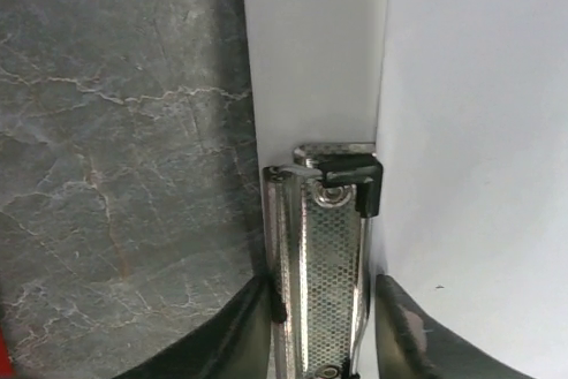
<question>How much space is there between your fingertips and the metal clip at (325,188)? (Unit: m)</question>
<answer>0.037</answer>
